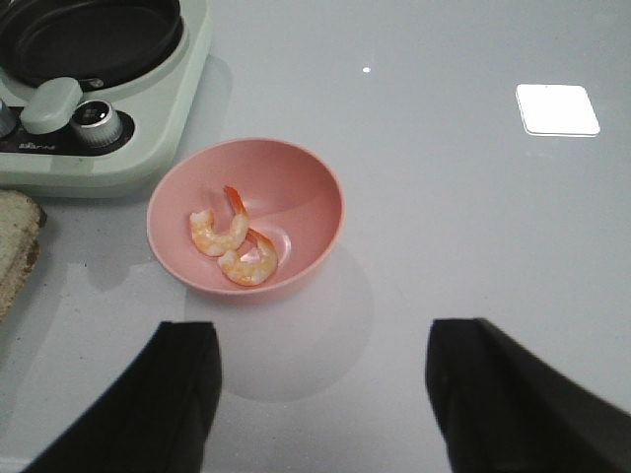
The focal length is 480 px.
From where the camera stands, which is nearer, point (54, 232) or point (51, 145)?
point (51, 145)

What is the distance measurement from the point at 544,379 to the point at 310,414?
9.79 inches

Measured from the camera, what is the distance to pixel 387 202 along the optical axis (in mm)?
407

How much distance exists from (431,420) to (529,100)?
331 millimetres

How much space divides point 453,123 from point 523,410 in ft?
1.355

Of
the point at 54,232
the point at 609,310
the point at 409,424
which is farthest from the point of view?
the point at 54,232

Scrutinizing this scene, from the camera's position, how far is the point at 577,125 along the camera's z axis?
45.6 centimetres

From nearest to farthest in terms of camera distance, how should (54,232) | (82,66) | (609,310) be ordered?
(609,310), (54,232), (82,66)

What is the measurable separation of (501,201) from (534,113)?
0.395 feet

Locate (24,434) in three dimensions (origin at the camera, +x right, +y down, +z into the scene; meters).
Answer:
(-0.185, 0.130, 0.304)

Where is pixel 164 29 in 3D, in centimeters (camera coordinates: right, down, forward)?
(-14.6, -18.5, 45.6)

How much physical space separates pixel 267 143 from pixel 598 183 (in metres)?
0.281

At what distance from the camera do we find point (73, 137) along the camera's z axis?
1.221ft

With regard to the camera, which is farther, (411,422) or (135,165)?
(135,165)

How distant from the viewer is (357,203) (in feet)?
1.335

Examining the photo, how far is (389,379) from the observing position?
0.319 meters

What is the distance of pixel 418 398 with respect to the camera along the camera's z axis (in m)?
0.312

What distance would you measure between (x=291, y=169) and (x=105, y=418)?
0.308m

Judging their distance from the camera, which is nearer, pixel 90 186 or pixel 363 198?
pixel 90 186

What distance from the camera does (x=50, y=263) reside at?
1.243ft

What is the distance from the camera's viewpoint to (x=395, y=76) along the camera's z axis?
50.7cm

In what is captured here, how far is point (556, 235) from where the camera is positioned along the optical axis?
383mm

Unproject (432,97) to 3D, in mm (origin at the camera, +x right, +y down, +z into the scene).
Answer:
(113, -130, 486)
